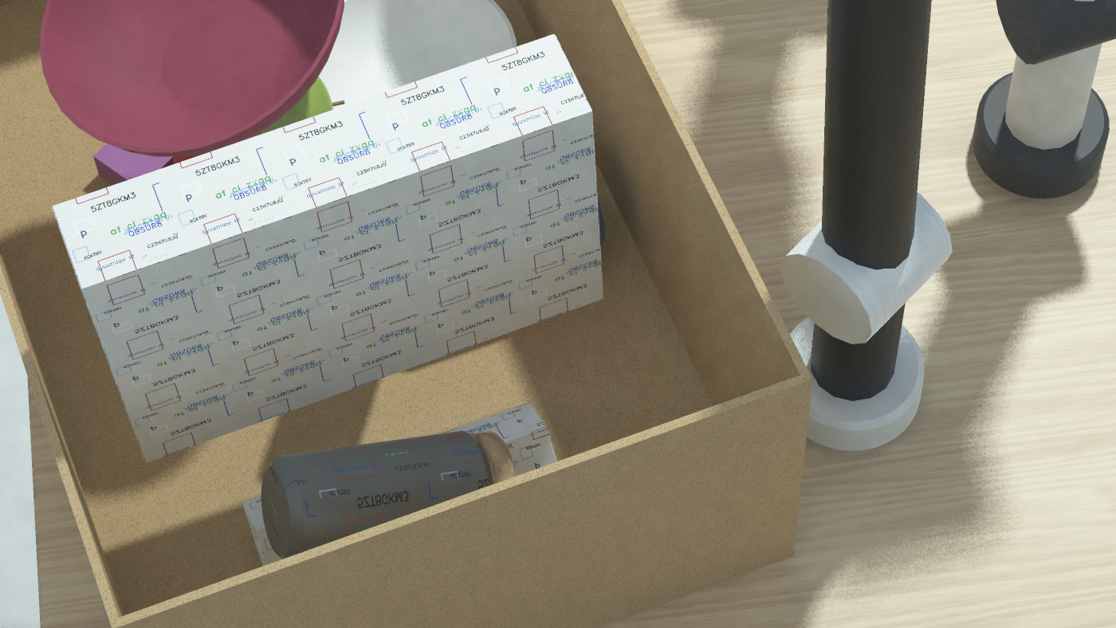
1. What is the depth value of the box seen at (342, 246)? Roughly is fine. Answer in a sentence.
From where the picture was taken, the box seen at (342, 246) is about 1.5m away.
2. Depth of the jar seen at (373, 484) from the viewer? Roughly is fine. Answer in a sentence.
As far as I can tell, the jar seen at (373, 484) is 1.6m from the camera.
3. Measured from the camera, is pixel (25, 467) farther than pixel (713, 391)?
Yes
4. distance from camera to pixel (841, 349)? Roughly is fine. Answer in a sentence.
The camera sees pixel (841, 349) at a depth of 1.7m.
